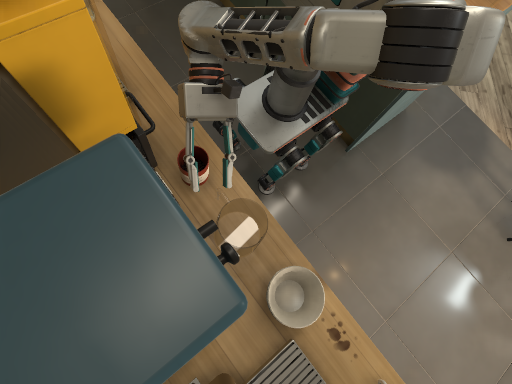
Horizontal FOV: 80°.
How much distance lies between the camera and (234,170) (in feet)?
2.503

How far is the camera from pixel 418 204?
1866mm

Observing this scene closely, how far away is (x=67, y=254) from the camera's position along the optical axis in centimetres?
26.3

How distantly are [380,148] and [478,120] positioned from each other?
827mm

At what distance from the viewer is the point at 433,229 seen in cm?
182.8

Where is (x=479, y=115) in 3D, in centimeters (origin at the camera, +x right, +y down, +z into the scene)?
(158.4, -54.2, 216.2)

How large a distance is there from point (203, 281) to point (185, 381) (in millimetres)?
457

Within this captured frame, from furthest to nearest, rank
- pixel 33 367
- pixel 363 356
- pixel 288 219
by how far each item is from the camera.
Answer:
1. pixel 288 219
2. pixel 363 356
3. pixel 33 367

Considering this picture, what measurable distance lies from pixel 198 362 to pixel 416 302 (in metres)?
1.473

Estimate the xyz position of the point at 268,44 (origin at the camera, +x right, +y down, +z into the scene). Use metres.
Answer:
(0.018, -0.212, 0.438)

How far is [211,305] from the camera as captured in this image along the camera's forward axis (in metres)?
0.267

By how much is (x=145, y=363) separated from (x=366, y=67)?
15.27 inches

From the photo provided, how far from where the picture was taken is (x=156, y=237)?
10.96 inches

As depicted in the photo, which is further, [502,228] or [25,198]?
[502,228]

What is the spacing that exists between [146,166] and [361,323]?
161.6 cm

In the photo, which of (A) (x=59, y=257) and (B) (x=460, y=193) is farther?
(B) (x=460, y=193)

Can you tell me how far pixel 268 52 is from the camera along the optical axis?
446 mm

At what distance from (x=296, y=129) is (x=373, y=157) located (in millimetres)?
884

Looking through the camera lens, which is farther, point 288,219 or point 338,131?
point 288,219

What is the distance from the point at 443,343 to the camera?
1.625m

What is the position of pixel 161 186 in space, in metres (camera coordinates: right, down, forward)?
(-0.092, -0.005, 0.298)

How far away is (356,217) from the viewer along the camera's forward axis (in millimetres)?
1778

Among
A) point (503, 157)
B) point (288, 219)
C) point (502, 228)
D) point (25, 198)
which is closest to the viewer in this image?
point (25, 198)
